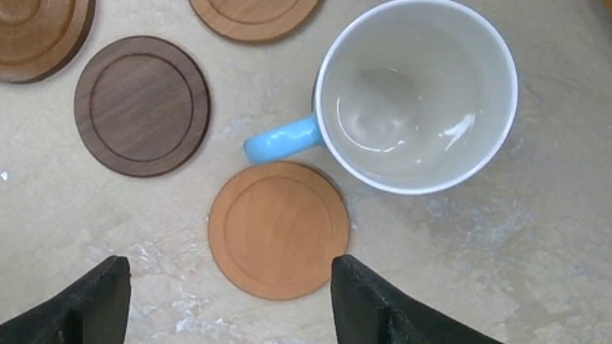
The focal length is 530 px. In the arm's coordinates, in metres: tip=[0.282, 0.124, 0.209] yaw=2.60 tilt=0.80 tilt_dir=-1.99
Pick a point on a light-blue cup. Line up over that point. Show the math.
Light-blue cup: at (416, 86)
Where the gripper would land: (269, 202)
Gap right in the image: about 0.086 m
Gap up in the image: about 0.069 m
Image right, in the arm's axes = (cos(yaw), sin(yaw)) = (cos(2.60), sin(2.60)) = (-0.857, 0.516)
Image up, in the arm's axes = (-sin(yaw), cos(yaw)) = (-0.516, -0.857)
Move = gap right * image right + gap up * image up = 0.086 * (-0.857, 0.516) + 0.069 * (-0.516, -0.857) = (-0.109, -0.015) m
Goal = tip + move = (0.282, 0.124) + (-0.109, -0.015) = (0.173, 0.109) m
Length of the move = sqrt((-0.109)^2 + (-0.015)^2) = 0.110 m
Lined up to begin with (within 0.02 m)? 0.110 >= 0.02, so no
